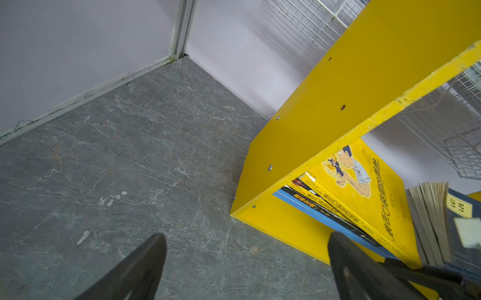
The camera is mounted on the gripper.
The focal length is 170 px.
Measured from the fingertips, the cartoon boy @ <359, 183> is 235 millimeters away.
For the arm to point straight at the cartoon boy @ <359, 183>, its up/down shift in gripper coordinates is 71 millimeters down.
